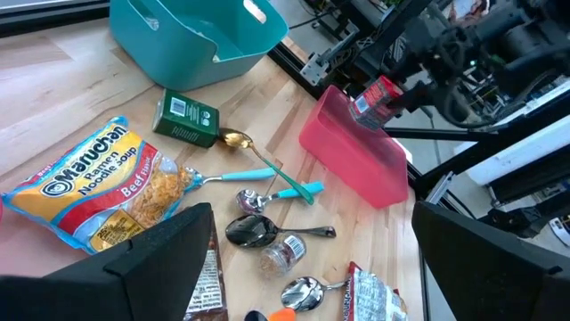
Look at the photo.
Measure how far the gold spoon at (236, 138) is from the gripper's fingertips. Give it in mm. 349
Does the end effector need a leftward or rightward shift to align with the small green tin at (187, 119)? left
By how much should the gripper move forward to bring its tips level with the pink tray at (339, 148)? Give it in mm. 426
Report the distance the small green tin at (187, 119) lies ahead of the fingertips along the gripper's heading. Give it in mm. 284
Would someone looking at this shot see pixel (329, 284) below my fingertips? Yep.
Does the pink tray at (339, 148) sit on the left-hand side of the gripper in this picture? Nope.
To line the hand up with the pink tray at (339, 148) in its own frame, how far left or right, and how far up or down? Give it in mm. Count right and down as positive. (86, 104)
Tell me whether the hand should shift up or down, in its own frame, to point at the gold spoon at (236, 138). down
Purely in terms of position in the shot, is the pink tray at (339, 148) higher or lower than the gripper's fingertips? Higher.
